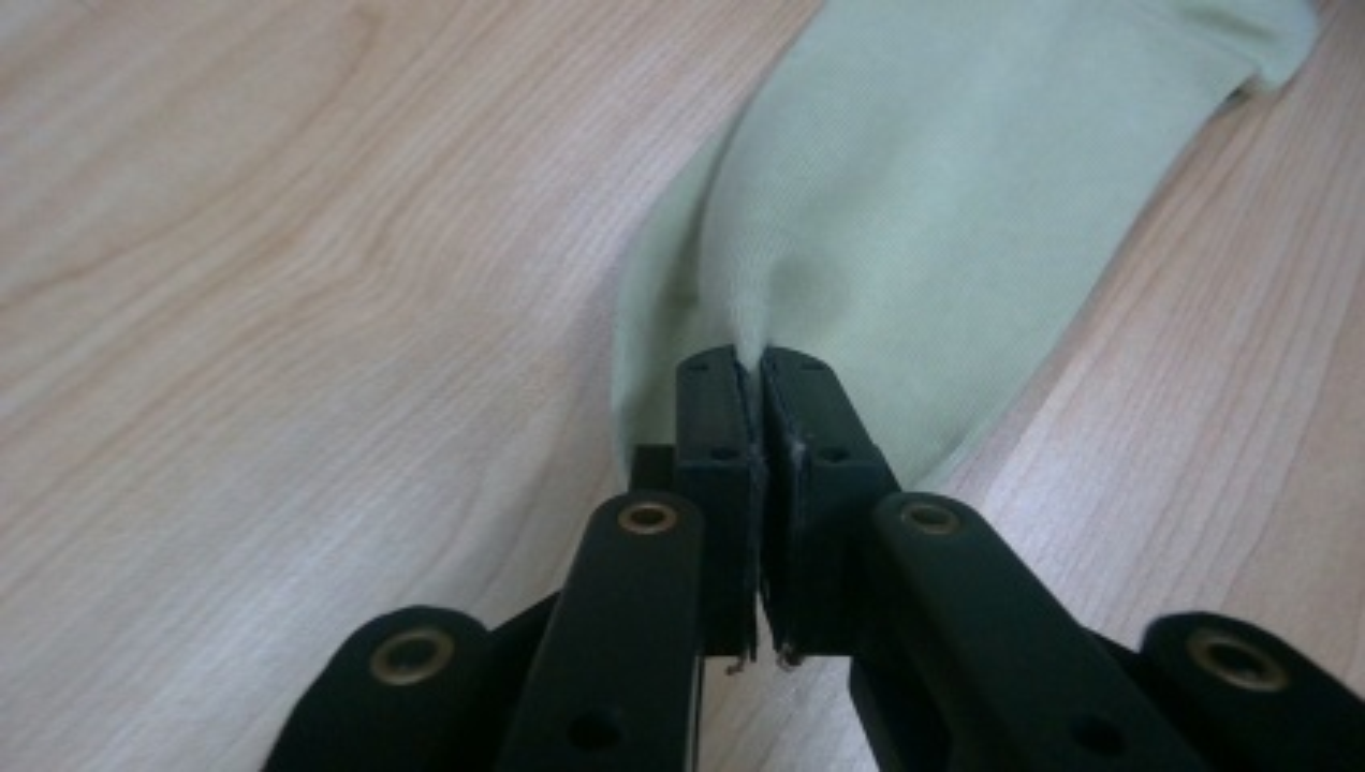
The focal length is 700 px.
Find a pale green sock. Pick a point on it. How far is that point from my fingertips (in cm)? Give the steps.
Where the fingertips would meet: at (742, 433), depth ≈ 11.4 cm
Pale green sock: at (883, 233), depth ≈ 13.4 cm
Ahead = object depth − fingertip depth = 13.4 − 11.4 = 2.0 cm
Right of the fingertips ≈ 2.9 cm
Down from the fingertips ≈ -3.7 cm
Distance = √(ahead² + right² + down²) = √(2.0² + 2.9² + (-3.7)²) = 5.1 cm
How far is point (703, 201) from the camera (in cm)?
13.9
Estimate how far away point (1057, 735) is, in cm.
4.7
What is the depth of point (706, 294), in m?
0.127
